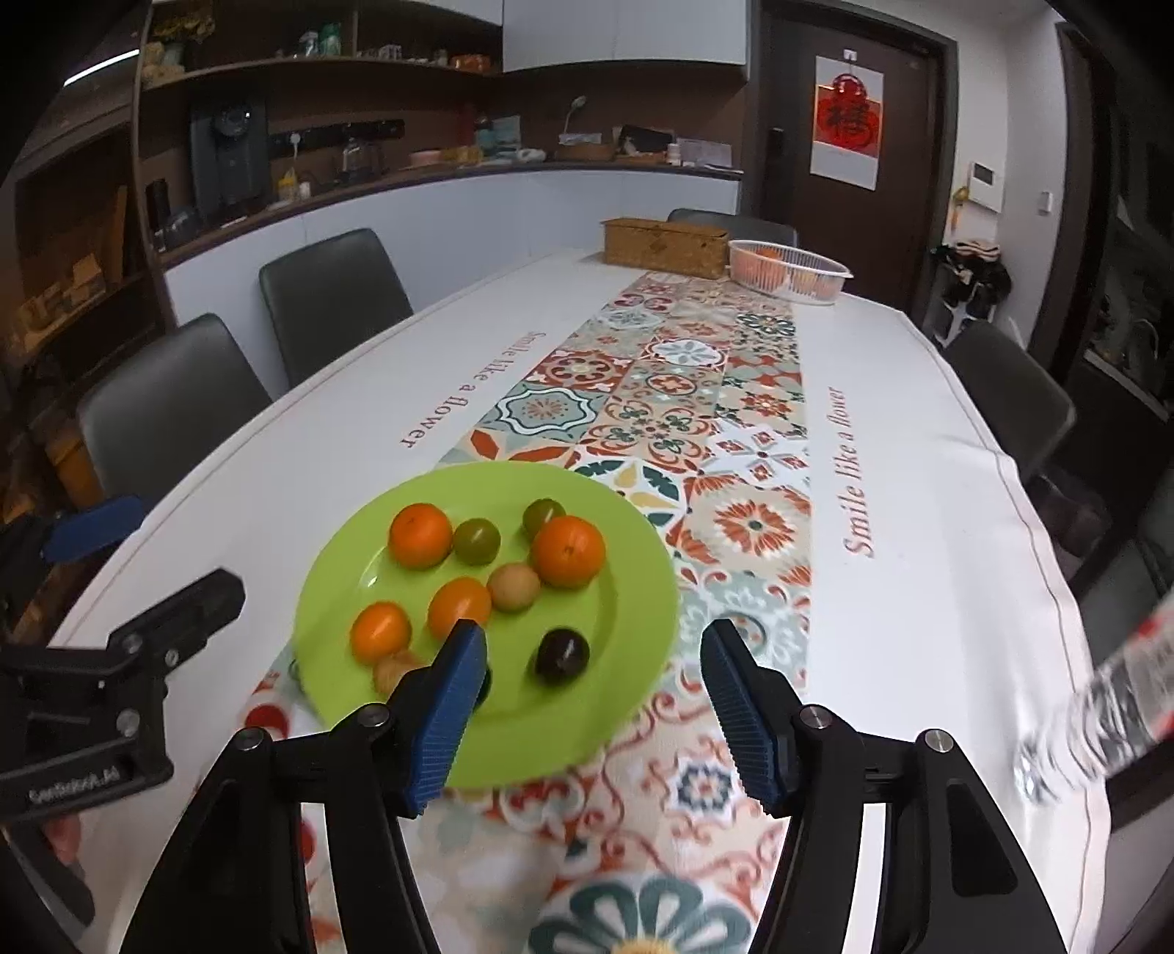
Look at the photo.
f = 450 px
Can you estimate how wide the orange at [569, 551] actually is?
4.0 cm
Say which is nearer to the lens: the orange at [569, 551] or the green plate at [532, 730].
the green plate
